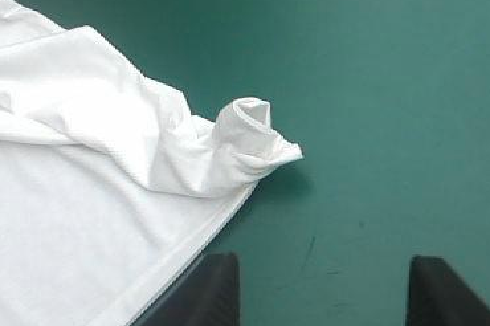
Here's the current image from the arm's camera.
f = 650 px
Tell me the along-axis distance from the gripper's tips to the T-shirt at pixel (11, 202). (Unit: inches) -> 12.9
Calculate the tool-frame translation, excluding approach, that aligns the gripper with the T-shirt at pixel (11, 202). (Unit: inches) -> left: 8.9; down: 5.8
